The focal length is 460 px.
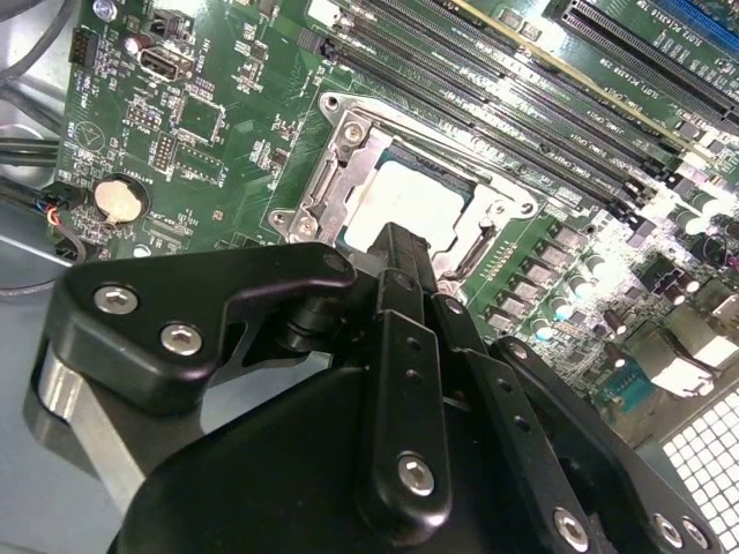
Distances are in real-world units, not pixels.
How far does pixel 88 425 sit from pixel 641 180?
0.664 feet

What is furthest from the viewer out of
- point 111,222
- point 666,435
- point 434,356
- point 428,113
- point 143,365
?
point 666,435

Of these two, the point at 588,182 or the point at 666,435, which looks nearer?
the point at 588,182

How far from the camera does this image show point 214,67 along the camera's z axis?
0.18 meters

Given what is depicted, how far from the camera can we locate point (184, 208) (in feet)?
0.68

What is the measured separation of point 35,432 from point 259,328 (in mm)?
42

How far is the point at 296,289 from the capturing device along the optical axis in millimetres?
98

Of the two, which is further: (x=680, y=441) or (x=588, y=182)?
(x=680, y=441)

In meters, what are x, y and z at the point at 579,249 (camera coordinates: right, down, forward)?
(0.098, -0.011, 0.211)

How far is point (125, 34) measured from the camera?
0.17 meters

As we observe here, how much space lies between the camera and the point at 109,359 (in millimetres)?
66

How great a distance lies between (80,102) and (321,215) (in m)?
0.11

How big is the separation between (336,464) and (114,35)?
182 mm

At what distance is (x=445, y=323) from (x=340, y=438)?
5.2 centimetres

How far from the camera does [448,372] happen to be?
10.6 centimetres

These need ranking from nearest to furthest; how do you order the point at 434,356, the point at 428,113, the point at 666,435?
1. the point at 434,356
2. the point at 428,113
3. the point at 666,435

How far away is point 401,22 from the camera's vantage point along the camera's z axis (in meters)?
0.16

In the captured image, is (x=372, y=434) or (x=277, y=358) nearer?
(x=372, y=434)

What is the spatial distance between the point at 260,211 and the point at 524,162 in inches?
4.59

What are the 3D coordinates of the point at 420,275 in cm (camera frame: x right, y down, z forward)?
(1.6, 0.0, 13.7)

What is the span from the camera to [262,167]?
19.6cm

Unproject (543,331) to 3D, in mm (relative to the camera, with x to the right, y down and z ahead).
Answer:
(87, 28, 225)

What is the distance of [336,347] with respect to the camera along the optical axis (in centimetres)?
11.3
